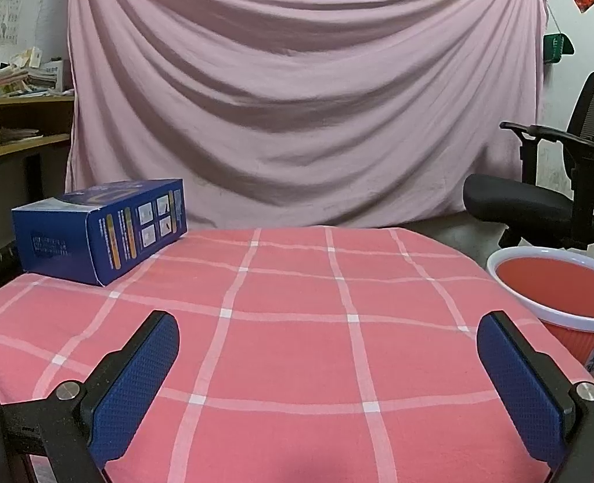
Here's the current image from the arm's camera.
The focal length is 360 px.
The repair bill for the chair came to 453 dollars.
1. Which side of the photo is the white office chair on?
The right, but it's black
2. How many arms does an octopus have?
An octopus has eight arms.
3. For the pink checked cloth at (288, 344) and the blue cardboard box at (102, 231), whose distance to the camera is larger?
the blue cardboard box
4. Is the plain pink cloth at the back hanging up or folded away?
Hanging up
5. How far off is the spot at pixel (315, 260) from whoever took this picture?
17.3 in
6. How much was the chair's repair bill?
The repair bill was 453 dollars.
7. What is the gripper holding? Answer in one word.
Nothing
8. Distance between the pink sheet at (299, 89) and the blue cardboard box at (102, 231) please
37.9 in
